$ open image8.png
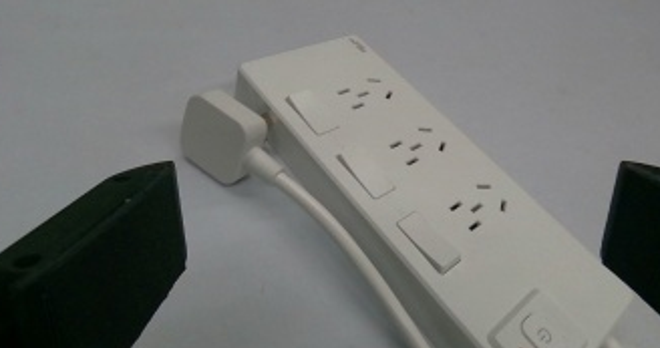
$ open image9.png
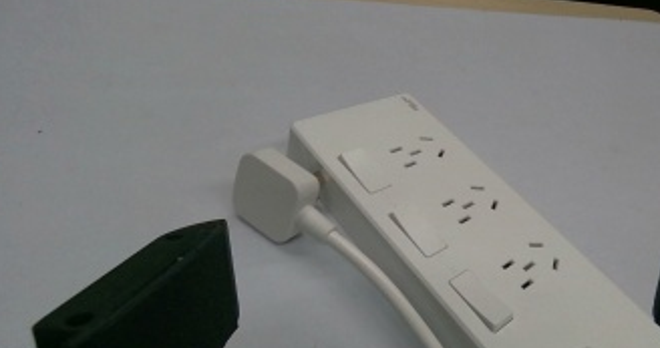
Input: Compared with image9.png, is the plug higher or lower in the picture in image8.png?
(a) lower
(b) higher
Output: (b) higher
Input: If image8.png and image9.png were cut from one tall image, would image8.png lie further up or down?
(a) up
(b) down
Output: (b) down
